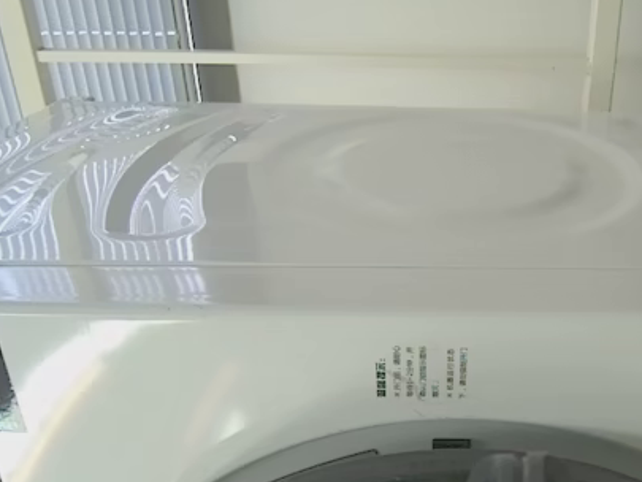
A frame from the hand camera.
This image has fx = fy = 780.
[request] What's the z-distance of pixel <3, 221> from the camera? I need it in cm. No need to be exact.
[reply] The camera is 46 cm from pixel <3, 221>.
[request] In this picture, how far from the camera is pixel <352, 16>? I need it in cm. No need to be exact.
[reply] Looks like 112 cm.
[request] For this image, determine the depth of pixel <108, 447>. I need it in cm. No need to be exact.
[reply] About 40 cm.
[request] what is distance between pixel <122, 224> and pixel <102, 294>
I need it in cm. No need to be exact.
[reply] Somewhere around 8 cm.
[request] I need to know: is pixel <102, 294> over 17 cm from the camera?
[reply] yes
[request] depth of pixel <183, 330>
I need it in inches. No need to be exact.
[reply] Maybe 14 in.
